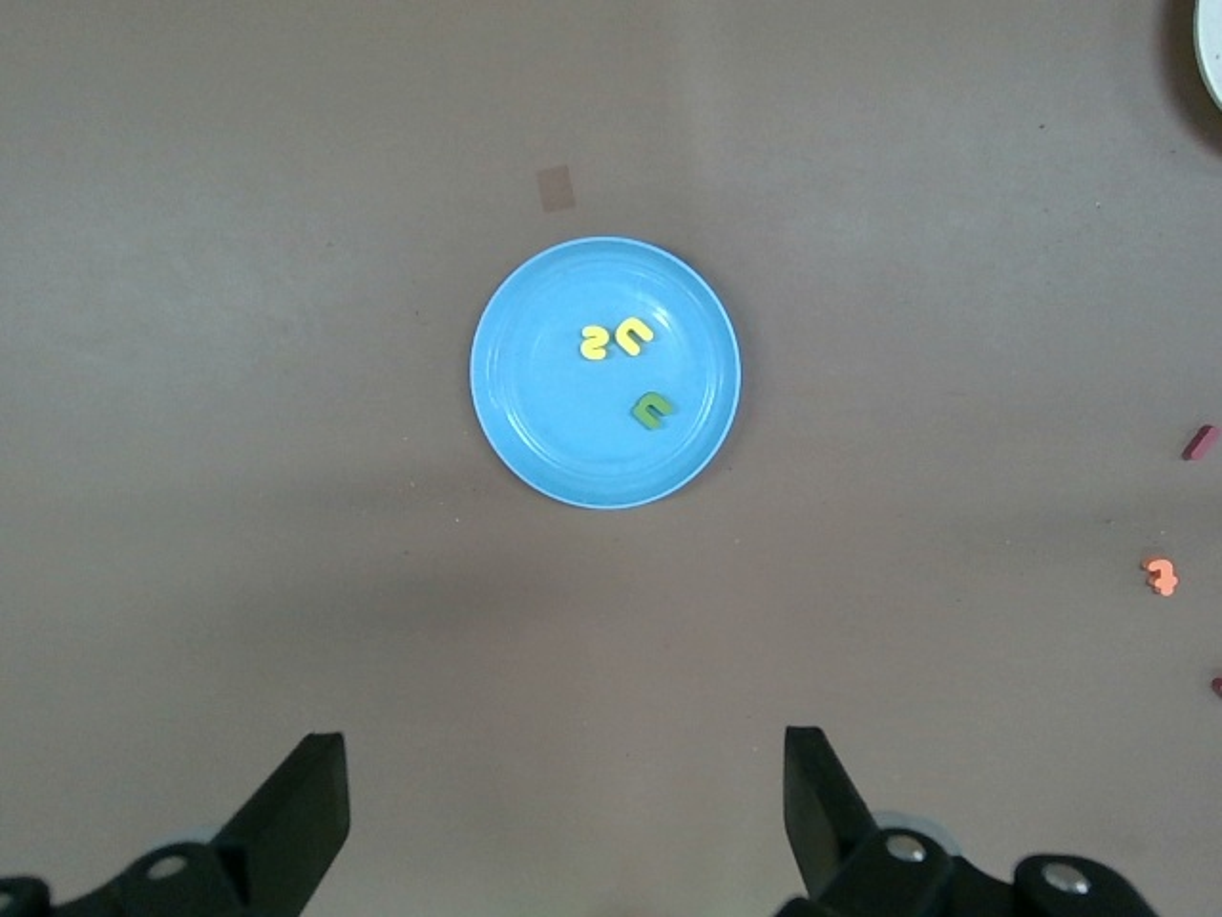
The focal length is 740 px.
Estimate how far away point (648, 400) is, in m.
0.554
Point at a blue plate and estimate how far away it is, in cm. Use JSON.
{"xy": [558, 419], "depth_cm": 56.3}
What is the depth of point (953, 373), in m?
0.548
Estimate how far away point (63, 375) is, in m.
0.584
